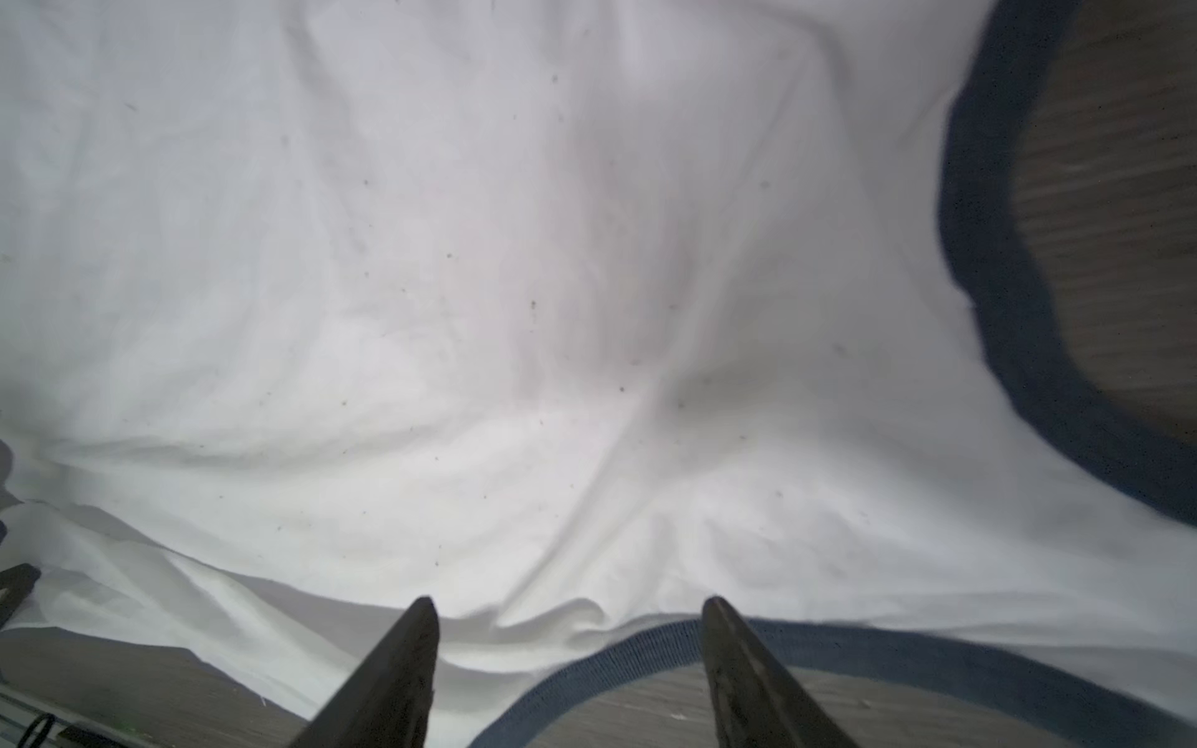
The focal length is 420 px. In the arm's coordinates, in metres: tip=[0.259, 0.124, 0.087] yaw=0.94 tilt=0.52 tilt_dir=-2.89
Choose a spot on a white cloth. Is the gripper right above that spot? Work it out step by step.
White cloth: pixel (484, 307)
Spot straight below the gripper: (650, 488)
Gap right in the image ≈ -0.069 m
Gap up in the image ≈ 0.064 m
Image right, in the arm's axes = (cos(yaw), sin(yaw)) = (cos(0.94), sin(0.94)) = (0.590, 0.808)
Image up, in the arm's axes = (-sin(yaw), cos(yaw)) = (-0.808, 0.590)
Move = gap right * image right + gap up * image up = -0.069 * (0.590, 0.808) + 0.064 * (-0.808, 0.590) = (-0.092, -0.018) m
Target = tip + move = (0.259, 0.124) + (-0.092, -0.018) = (0.167, 0.106) m
Length of the move = sqrt((-0.092)^2 + (-0.018)^2) = 0.094 m
Lined up (within 0.02 m)? 0.094 >= 0.02, so no
